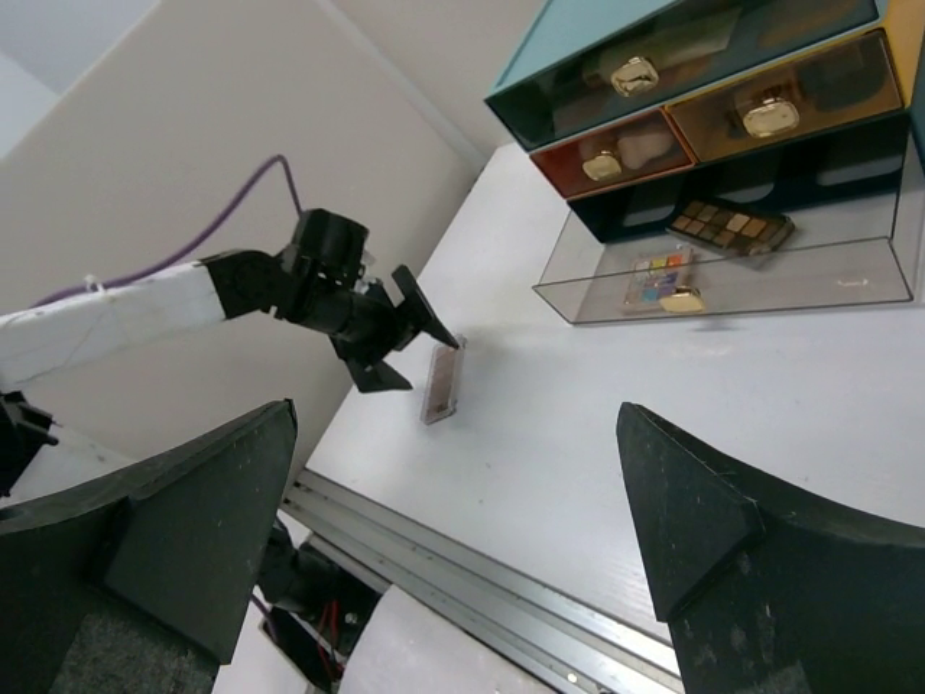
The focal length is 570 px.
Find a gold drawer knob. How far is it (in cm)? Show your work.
Location: (633, 78)
Endpoints: (618, 91), (652, 65)
Size in the image = √((652 − 618)² + (91 − 65)²) = 43 px
True size ≈ 3.5 cm
Distance = focal length × true size ÷ size in the image = 570 × 3.5 ÷ 43 = 46.4 cm
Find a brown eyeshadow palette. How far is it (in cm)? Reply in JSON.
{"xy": [724, 227], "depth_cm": 56.0}
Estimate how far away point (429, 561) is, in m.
0.589
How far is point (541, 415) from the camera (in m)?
0.599
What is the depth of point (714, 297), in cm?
49.7
